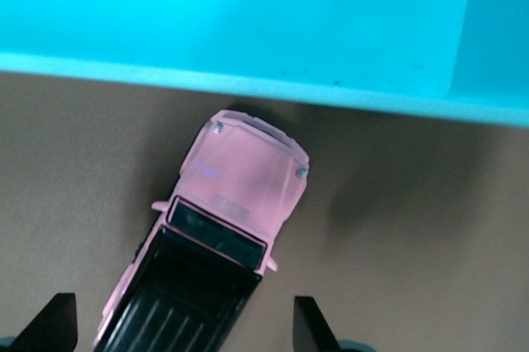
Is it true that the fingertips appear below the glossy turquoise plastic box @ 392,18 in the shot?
yes
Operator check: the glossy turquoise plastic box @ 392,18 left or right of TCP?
right
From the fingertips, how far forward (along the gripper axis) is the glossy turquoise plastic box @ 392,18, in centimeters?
2.4 cm
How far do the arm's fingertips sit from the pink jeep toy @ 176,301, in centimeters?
1.7 cm
